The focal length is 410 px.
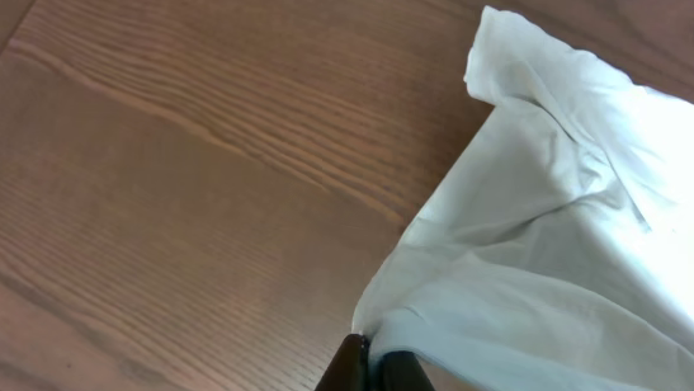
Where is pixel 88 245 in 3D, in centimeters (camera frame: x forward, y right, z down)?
(36.8, -22.7, 4.4)

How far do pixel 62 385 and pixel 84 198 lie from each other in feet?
0.52

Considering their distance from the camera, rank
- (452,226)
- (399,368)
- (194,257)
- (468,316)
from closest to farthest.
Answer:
(399,368)
(468,316)
(452,226)
(194,257)

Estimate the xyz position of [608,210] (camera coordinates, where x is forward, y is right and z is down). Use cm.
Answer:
(30.1, 19.7, 1.1)

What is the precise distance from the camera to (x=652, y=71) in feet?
1.07

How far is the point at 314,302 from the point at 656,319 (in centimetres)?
25.2

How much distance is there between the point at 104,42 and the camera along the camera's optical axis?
0.42 metres

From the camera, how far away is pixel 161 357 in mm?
335

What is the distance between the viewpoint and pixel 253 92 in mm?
379

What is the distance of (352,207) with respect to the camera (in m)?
0.34

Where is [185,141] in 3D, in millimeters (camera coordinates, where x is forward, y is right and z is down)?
(378, -144, -48)

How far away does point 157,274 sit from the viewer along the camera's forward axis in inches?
13.87

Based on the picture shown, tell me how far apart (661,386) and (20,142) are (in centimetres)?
57.5

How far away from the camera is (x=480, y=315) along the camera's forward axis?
0.952 feet

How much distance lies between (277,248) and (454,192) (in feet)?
0.49

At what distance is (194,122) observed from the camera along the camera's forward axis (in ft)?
1.25

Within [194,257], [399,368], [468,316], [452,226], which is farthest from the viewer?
[194,257]

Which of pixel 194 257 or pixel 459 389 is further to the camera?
pixel 194 257

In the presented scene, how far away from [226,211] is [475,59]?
9.63 inches

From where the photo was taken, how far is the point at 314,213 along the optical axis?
0.34 metres

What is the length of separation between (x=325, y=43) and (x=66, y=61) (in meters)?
0.26

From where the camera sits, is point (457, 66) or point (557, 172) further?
point (457, 66)

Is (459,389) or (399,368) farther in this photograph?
(459,389)
